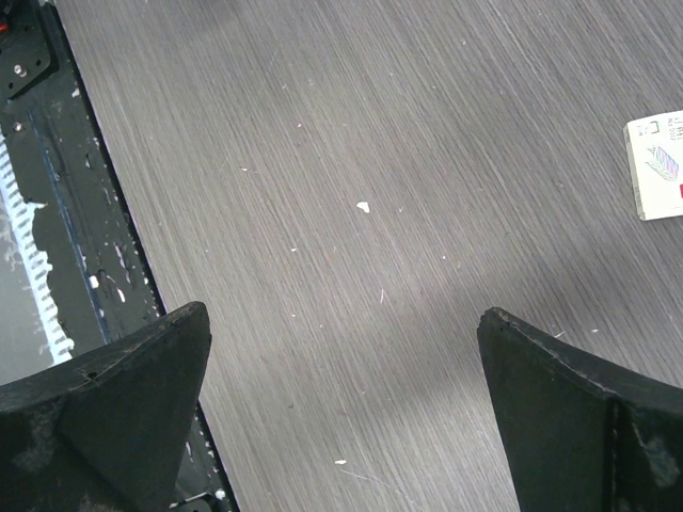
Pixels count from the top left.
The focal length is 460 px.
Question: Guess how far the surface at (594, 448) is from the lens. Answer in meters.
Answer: roughly 0.079 m

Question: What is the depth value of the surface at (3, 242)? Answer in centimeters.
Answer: roughly 45.6 cm

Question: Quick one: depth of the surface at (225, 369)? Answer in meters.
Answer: roughly 0.367 m

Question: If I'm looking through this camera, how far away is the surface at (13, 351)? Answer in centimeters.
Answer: roughly 44.5 cm

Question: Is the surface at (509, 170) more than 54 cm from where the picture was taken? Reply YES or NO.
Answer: NO

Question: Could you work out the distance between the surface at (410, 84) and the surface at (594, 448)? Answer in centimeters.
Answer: roughly 29.2 cm

